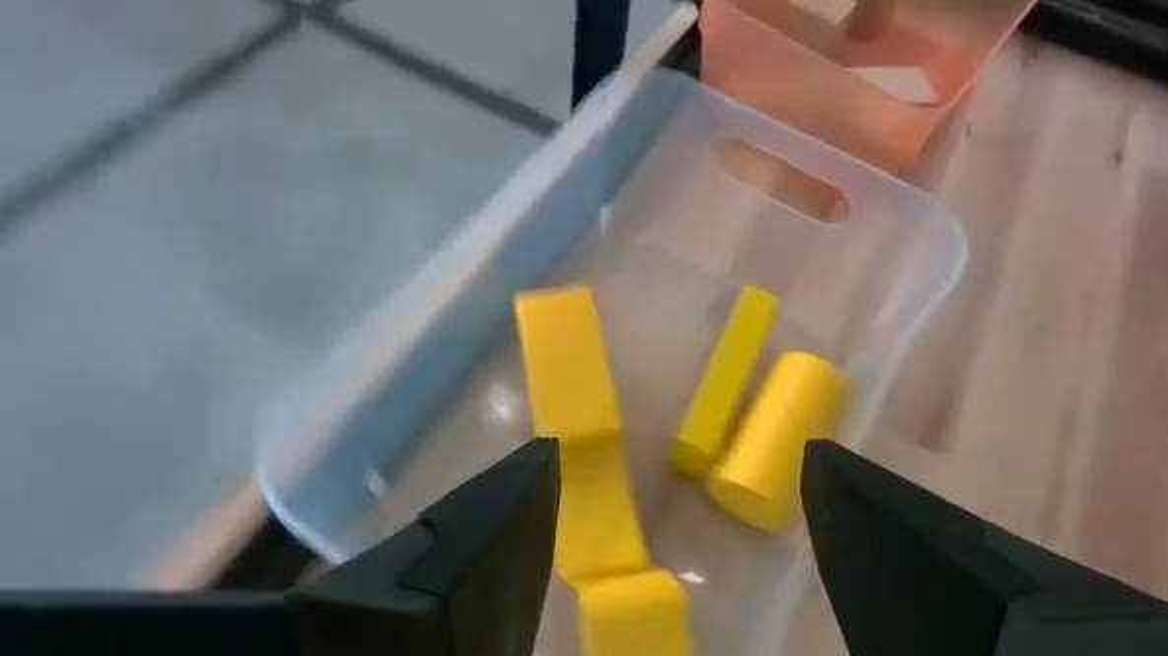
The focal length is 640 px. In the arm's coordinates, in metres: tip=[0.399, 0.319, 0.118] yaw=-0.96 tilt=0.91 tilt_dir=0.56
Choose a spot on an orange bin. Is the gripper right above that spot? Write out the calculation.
Orange bin: pixel (842, 81)
Where the gripper would land: (651, 591)
Gap right in the image ≈ 0.087 m
Gap up in the image ≈ 0.213 m
Image right, in the arm's axes = (cos(yaw), sin(yaw)) = (cos(-0.96), sin(-0.96)) = (0.574, -0.819)
Image up, in the arm's axes = (-sin(yaw), cos(yaw)) = (0.819, 0.574)
Move = gap right × image right + gap up × image up = 0.087 × (0.574, -0.819) + 0.213 × (0.819, 0.574) = (0.224, 0.051) m
New position = tip + move = (0.399, 0.319) + (0.224, 0.051) = (0.623, 0.370) m
Distance to move = √(0.224² + 0.051²) = 0.230 m
Lined up (within 0.02 m)? 0.230 ≥ 0.02, so no
